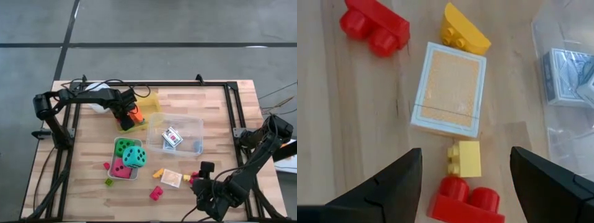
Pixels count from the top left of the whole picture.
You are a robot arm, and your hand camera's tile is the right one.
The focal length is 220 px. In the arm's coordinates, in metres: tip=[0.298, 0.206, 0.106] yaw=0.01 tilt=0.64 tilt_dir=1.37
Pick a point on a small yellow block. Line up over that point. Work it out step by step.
Small yellow block: pixel (464, 159)
Going straight down, the gripper lands at: (442, 172)
Offset right in the image ≈ 0.015 m
Offset up in the image ≈ 0.010 m
Image right, in the arm's axes = (cos(yaw), sin(yaw)) = (cos(0.01), sin(0.01)) = (1.000, 0.010)
Image up, in the arm's axes = (-sin(yaw), cos(yaw)) = (-0.010, 1.000)
Move = offset right × image right + offset up × image up = 0.015 × (1.000, 0.010) + 0.010 × (-0.010, 1.000) = (0.015, 0.010) m
New position = tip + move = (0.298, 0.206) + (0.015, 0.010) = (0.313, 0.216) m
Distance to move = √(0.015² + 0.010²) = 0.018 m
Lined up before moving (within 0.02 m)? 0.018 < 0.02, so yes
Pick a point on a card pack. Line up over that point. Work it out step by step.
Card pack: pixel (449, 88)
Going straight down, the gripper lands at: (442, 172)
Offset right in the image ≈ 0.003 m
Offset up in the image ≈ 0.081 m
Image right, in the arm's axes = (cos(yaw), sin(yaw)) = (cos(0.01), sin(0.01)) = (1.000, 0.010)
Image up, in the arm's axes = (-sin(yaw), cos(yaw)) = (-0.010, 1.000)
Move = offset right × image right + offset up × image up = 0.003 × (1.000, 0.010) + 0.081 × (-0.010, 1.000) = (0.002, 0.081) m
New position = tip + move = (0.298, 0.206) + (0.002, 0.081) = (0.300, 0.287) m
Distance to move = √(0.002² + 0.081²) = 0.081 m
Lined up before moving (within 0.02 m)? 0.081 ≥ 0.02, so no
